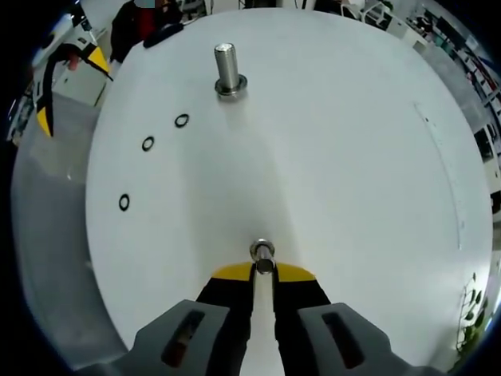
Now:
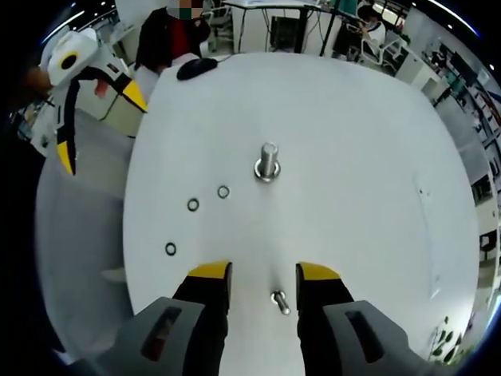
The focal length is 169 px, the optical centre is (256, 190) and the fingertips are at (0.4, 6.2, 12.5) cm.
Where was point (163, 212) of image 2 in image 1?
[118, 161]
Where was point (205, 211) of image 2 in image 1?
[161, 146]
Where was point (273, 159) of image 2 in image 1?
[231, 59]
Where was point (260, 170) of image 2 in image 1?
[221, 85]
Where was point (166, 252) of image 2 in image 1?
[120, 208]
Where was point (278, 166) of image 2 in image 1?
[245, 80]
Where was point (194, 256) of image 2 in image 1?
[149, 207]
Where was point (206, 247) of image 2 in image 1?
[162, 192]
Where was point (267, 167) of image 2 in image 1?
[228, 74]
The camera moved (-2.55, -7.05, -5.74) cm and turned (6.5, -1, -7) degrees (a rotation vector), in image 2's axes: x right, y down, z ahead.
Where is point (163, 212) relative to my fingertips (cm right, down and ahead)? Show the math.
Same point in image 1: (118, 161)
Lens distortion: too large to triangulate
Estimated depth ≈ 22.3 cm
Right of the camera ≈ -13.9 cm
Down from the camera ≈ 3.3 cm
Offset = (right, down, depth) - fingertips = (-13.9, 3.3, 22.3) - (0.4, 6.2, 12.5) = (-14.3, -2.9, 9.8) cm
Would the fingertips close on that exact spot? no
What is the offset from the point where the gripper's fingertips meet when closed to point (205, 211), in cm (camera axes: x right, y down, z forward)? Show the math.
Same point in image 1: (161, 146)
Lens distortion: too large to triangulate
Estimated depth ≈ 22.6 cm
Right of the camera ≈ -7.1 cm
Down from the camera ≈ 2.9 cm
Offset = (right, down, depth) - fingertips = (-7.1, 2.9, 22.6) - (0.4, 6.2, 12.5) = (-7.5, -3.3, 10.1) cm
Would the fingertips close on that exact spot? no
